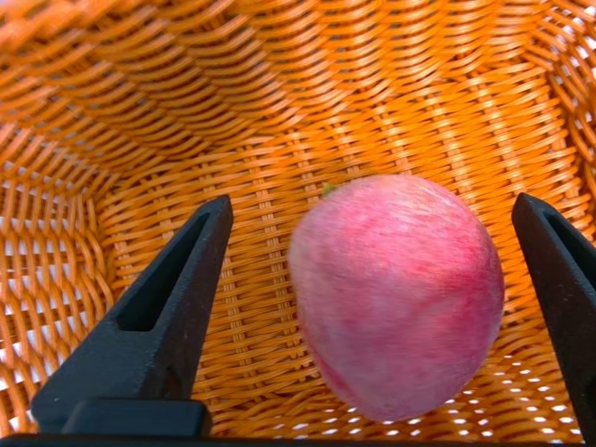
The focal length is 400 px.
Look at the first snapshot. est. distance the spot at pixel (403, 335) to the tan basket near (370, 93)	11.1cm
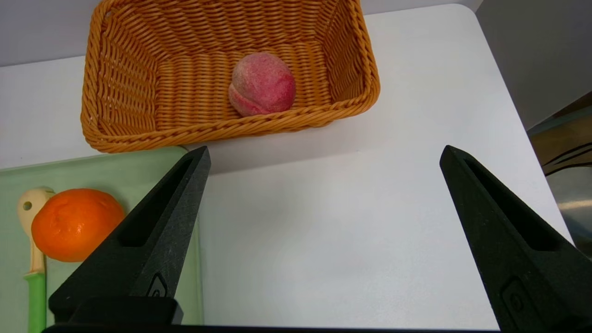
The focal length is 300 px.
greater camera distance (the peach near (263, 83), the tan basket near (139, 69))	the tan basket
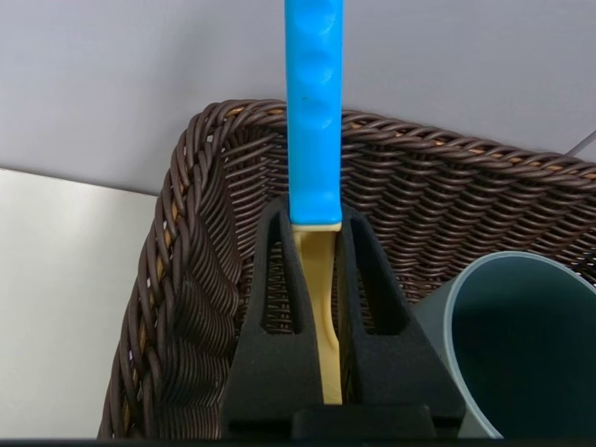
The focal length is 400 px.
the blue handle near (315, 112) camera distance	10.2cm
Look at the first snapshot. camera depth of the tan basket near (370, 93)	17.9cm
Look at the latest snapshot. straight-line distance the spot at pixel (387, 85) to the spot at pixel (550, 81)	6.7cm
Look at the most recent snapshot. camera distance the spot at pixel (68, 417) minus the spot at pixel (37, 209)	-5.2cm
